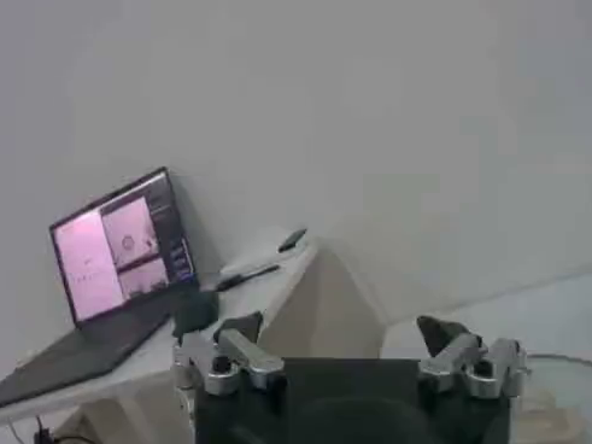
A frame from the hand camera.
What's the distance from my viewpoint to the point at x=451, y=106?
about 633mm
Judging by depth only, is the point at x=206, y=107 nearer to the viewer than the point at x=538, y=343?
nope
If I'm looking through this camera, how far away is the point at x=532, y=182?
about 617mm
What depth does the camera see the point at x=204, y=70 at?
about 771mm
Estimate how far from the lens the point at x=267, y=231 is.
about 805mm
